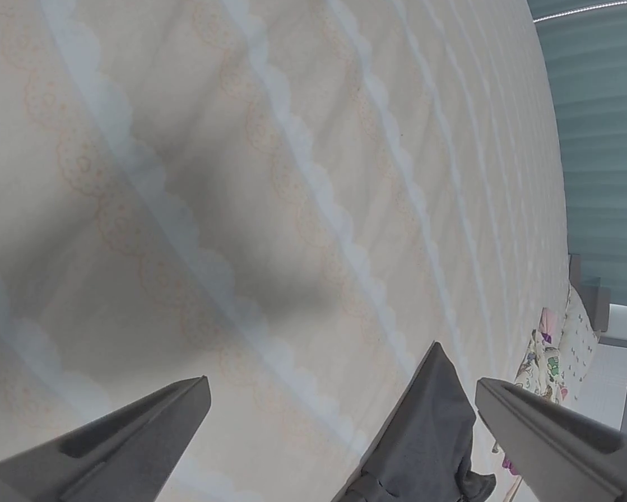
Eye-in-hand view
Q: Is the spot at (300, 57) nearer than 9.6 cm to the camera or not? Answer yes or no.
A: no
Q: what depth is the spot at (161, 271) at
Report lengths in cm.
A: The spot at (161, 271) has a depth from the camera of 11.4 cm.
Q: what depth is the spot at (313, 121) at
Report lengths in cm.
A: The distance between the lens and the spot at (313, 121) is 15.3 cm.
